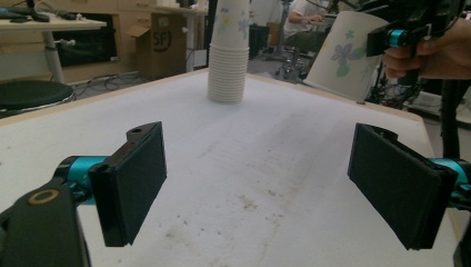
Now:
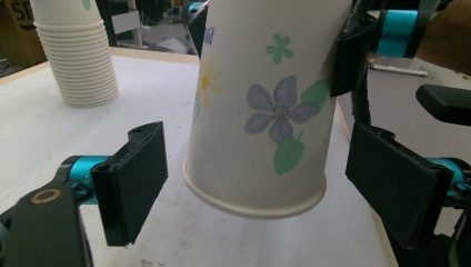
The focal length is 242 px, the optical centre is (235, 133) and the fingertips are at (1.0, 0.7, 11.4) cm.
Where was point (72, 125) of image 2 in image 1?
[215, 112]
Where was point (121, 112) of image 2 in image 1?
[244, 111]
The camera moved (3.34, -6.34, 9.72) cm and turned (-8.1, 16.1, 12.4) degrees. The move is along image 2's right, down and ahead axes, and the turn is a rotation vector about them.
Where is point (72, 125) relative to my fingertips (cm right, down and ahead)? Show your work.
In image 1: (215, 112)
Lens distortion: small
With the camera's turn undone = (215, 112) rotated by (8.1, -16.1, -12.4) degrees = (134, 87)
Disparity in x = 134 - 72 = 62 px
Pixels from centre = 134 - 235 = -101 px
Depth = (focal length × move right - pixels from centre × move ahead) / disparity = (242 × 3.34 - (-101) × 9.72) / 62 = (808.28 - (-981.72)) / 62 = 1790 / 62 = 28.9 cm
Right of the camera ≈ -19.7 cm
Down from the camera ≈ -1.0 cm
From the fingertips = (right, down, depth) - fingertips = (-19.7, -1.0, 28.9) - (1.0, 0.7, 11.4) = (-20.7, -1.7, 17.5) cm
Between the fingers? no
